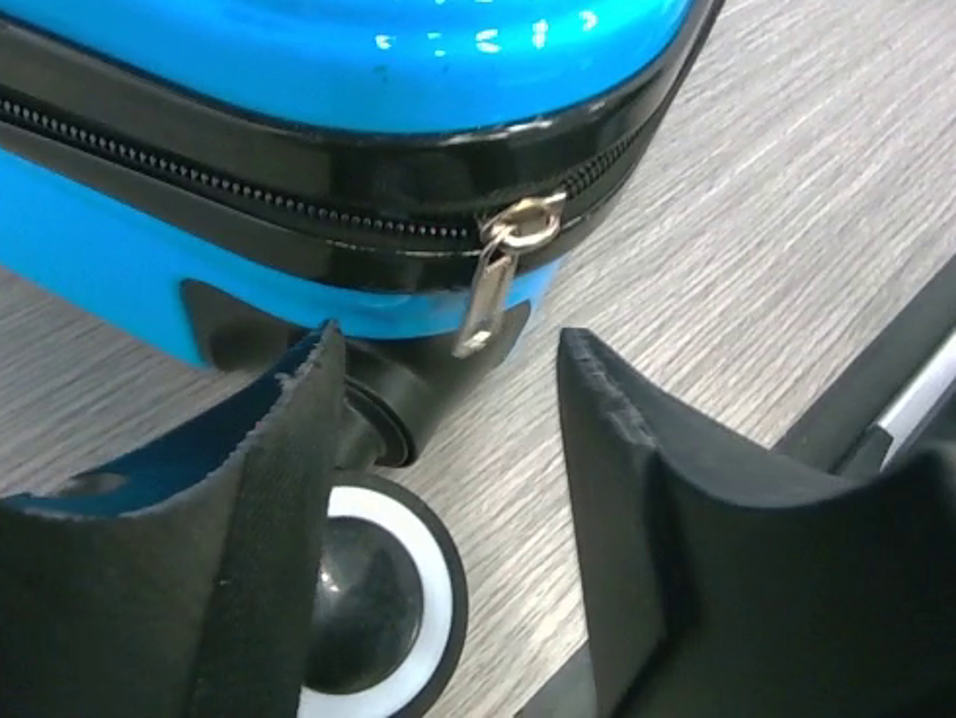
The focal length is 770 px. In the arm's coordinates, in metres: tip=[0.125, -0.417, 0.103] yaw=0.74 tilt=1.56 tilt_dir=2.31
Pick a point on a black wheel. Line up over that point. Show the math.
Black wheel: pixel (393, 596)
Spot straight below the gripper: (458, 347)
Gap right in the picture ≈ -0.008 m
Gap up in the picture ≈ -0.035 m
Picture right, in the arm's axes = (cos(yaw), sin(yaw)) = (cos(0.74), sin(0.74)) = (0.738, 0.674)
Picture up, in the arm's axes = (-sin(yaw), cos(yaw)) = (-0.674, 0.738)
Move = gap right × picture right + gap up × picture up = -0.008 × (0.738, 0.674) + (-0.035) × (-0.674, 0.738) = (0.018, -0.031) m
New position = tip + move = (0.125, -0.417) + (0.018, -0.031) = (0.143, -0.448) m
Distance to move = √(0.018² + (-0.031)²) = 0.036 m
Lined up already (within 0.02 m)? 0.036 ≥ 0.02, so no
